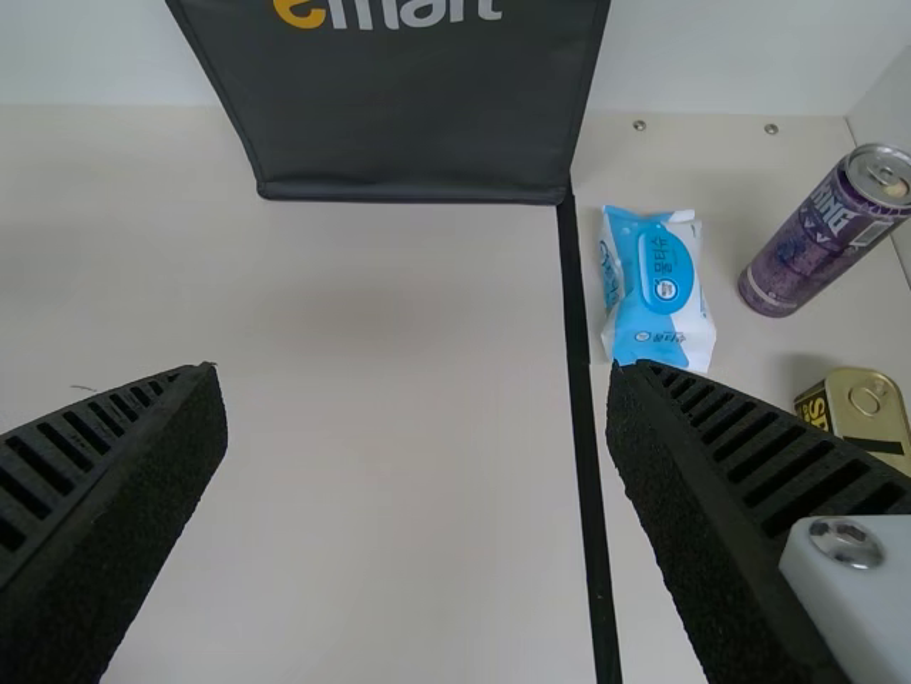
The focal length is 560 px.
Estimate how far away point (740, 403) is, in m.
0.090
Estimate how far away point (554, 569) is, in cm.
40.3
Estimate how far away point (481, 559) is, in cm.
40.5
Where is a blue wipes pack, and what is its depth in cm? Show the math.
Position in the image: (659, 319)
Endpoints: (605, 291), (700, 288)
Size in pixels = sqrt((700 - 605)**2 + (291 - 288)**2) = 95 px
Actual size ~ 7.7 cm
Depth = focal length * actual size / size in pixels = 560 * 7.7 / 95 = 45.4 cm
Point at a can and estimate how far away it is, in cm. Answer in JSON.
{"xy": [861, 200], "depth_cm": 36.3}
